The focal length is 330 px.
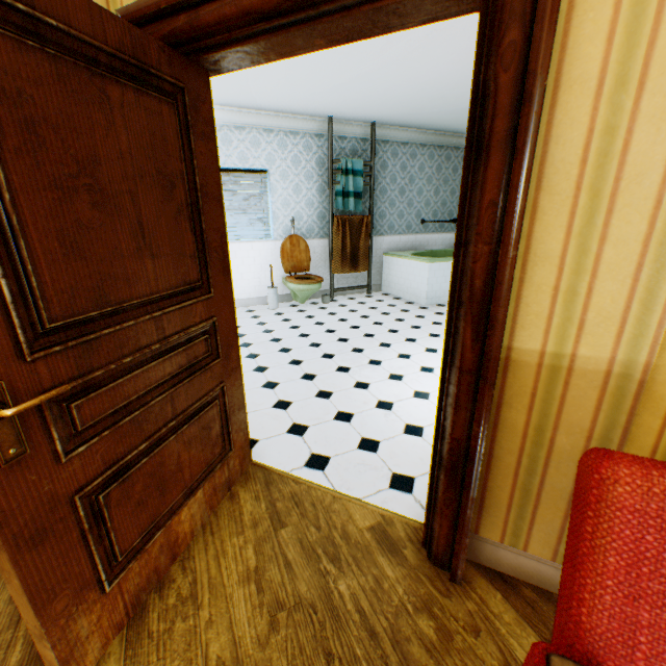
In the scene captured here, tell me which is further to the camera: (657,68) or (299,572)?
(299,572)

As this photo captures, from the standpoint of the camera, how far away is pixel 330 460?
232cm

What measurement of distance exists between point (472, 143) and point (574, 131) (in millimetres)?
288

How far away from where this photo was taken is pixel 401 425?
8.87ft

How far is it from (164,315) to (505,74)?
1475 mm

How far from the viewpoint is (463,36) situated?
10.4 ft

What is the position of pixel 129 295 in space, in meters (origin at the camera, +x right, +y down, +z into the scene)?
(-0.77, -0.14, 1.26)

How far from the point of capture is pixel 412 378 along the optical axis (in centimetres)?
347

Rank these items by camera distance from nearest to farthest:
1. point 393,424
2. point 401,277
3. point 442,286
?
point 393,424
point 442,286
point 401,277

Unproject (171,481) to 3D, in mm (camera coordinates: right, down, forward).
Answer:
(-759, 696, 1562)

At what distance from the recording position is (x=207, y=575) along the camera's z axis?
158cm

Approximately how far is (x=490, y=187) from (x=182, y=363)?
4.72 ft

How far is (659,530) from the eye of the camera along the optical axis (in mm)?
576

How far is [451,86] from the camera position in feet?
14.5

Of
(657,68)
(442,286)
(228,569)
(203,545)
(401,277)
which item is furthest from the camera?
(401,277)

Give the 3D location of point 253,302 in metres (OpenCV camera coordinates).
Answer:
(-1.51, -0.58, 6.31)

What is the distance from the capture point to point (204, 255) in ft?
5.42

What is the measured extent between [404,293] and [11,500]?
639cm

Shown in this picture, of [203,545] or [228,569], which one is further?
[203,545]

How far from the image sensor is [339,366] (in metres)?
3.75

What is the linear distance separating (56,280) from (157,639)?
4.74 feet

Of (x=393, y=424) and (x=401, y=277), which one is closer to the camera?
(x=393, y=424)

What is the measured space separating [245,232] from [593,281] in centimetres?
563
